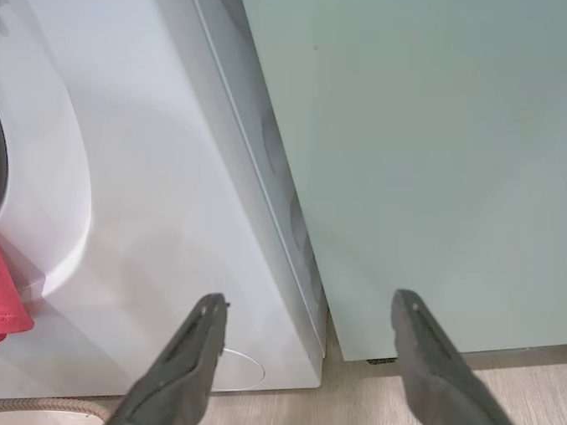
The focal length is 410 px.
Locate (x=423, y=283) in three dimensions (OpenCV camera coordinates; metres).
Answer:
(0.117, 0.060, 0.334)

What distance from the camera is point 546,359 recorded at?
1.513ft

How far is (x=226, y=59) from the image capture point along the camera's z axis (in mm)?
241

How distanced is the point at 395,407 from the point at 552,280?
0.241 metres

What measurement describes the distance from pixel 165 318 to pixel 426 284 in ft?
0.799

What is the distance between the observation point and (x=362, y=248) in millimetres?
311

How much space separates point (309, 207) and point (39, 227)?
0.228 m

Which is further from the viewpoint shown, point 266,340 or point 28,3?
point 266,340

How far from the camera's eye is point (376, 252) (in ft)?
1.024

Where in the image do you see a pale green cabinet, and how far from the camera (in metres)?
(523, 129), 0.234 metres

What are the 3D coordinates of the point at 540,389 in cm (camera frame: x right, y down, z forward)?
(29.3, 20.3, 43.6)

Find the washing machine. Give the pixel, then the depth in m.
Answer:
(121, 186), 0.282 m

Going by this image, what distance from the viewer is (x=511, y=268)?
315mm

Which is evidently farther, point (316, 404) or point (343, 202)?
point (316, 404)

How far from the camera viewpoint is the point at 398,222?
29.0 centimetres

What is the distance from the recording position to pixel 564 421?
15.93 inches

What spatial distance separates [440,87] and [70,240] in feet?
1.007

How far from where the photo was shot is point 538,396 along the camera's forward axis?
1.414 ft

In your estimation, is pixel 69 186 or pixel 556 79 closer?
pixel 556 79
